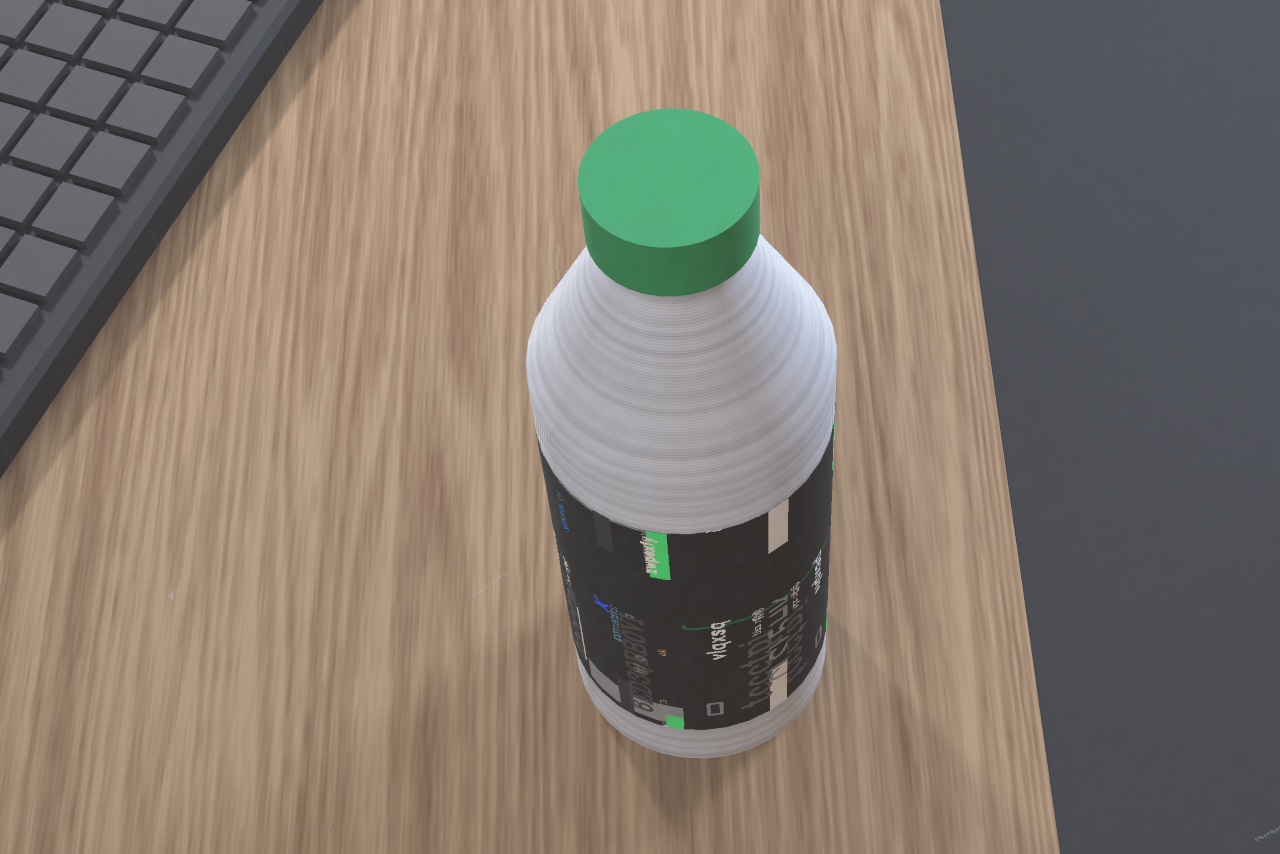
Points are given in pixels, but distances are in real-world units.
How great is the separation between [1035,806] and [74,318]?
0.267m

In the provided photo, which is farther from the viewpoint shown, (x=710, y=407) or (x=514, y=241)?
(x=514, y=241)

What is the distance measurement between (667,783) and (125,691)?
0.129m

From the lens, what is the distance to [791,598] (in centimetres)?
41.1

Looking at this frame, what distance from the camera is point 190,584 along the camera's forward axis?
489mm

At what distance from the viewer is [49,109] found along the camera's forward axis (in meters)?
0.557

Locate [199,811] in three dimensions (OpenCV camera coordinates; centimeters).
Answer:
(-9.9, 8.6, 45.6)

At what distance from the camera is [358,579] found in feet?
1.599

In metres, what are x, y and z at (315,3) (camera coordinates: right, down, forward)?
(-0.094, -0.123, 0.590)

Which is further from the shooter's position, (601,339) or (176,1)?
(176,1)

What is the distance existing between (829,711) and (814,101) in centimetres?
18.6

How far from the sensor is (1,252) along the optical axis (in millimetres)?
529

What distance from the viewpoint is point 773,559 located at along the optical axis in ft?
1.286

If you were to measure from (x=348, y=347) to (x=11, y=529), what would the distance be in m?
0.095

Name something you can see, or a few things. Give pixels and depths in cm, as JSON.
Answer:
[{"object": "bottle", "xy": [687, 443], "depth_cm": 35.6}]

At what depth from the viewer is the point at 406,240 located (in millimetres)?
545

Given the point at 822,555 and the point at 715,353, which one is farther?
the point at 822,555

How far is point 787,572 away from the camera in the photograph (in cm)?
40.0
